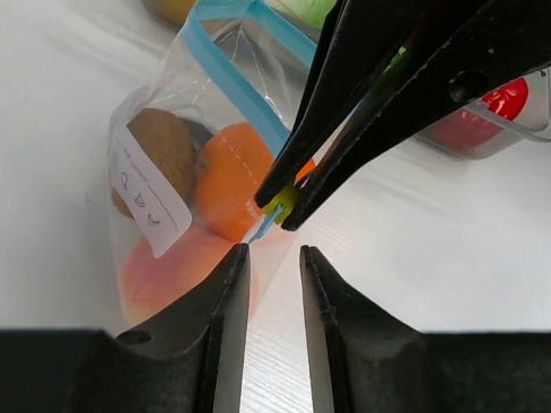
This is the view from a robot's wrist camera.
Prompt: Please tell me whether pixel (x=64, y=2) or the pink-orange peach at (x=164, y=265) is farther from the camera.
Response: pixel (x=64, y=2)

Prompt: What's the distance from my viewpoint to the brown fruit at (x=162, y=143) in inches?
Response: 9.1 in

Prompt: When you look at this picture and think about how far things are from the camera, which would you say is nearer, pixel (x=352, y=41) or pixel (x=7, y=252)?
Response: pixel (x=352, y=41)

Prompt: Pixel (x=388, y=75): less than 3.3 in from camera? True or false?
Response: false

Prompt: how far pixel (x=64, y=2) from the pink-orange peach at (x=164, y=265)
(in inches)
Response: 12.0 in

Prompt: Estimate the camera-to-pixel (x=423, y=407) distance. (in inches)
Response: 1.5 in

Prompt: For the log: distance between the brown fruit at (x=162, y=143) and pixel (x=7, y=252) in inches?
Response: 5.8 in

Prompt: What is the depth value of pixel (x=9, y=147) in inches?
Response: 12.8 in

